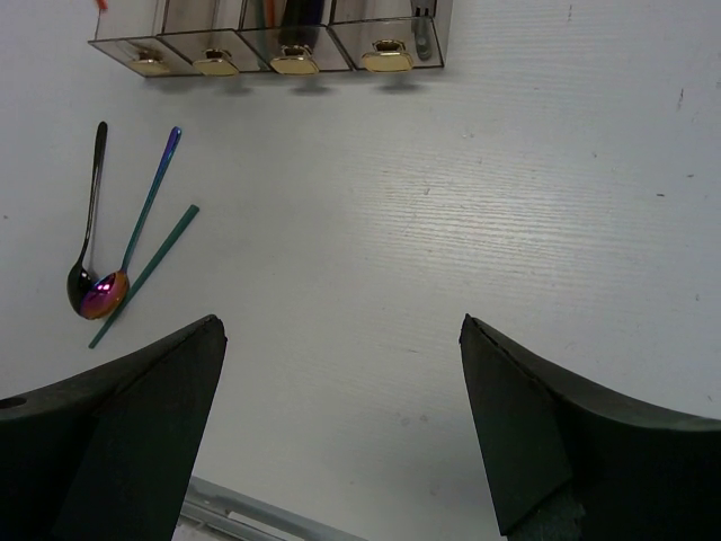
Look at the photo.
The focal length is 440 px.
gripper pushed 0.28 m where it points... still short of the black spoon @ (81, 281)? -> No
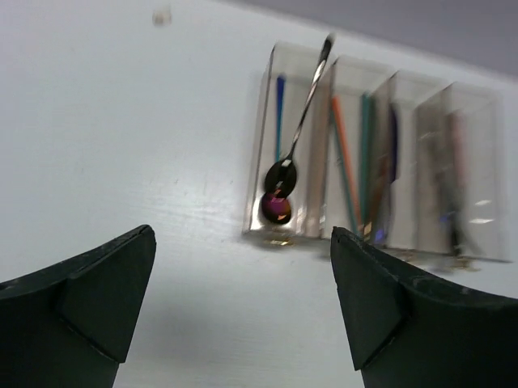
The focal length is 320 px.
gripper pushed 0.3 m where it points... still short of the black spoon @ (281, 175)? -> No
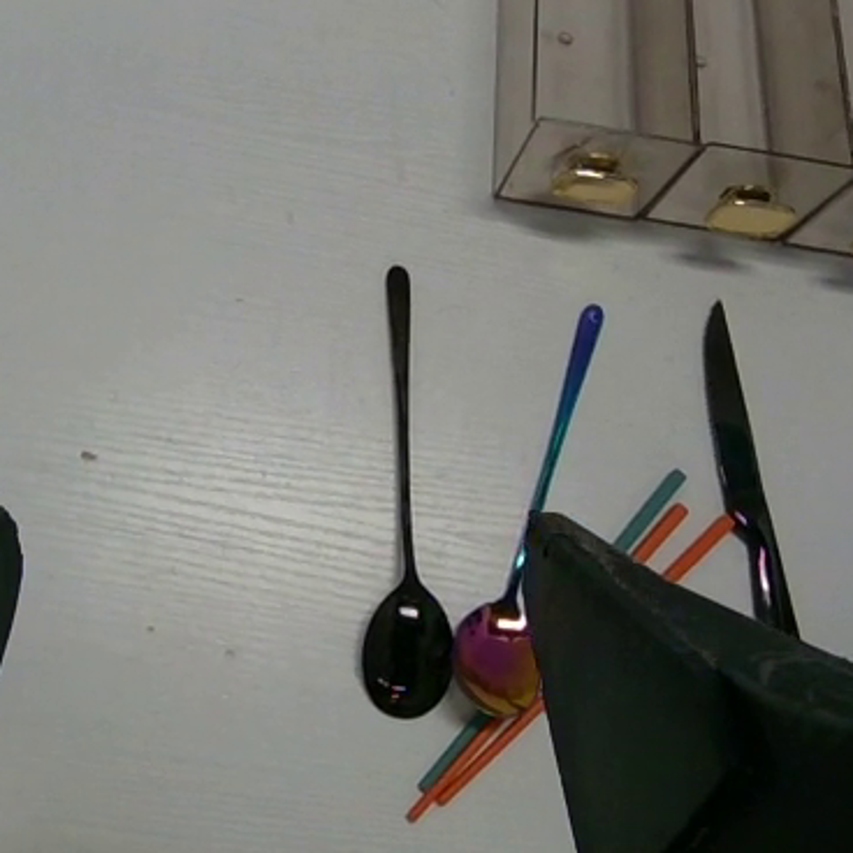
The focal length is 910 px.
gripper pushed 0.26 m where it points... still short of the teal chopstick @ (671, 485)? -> No
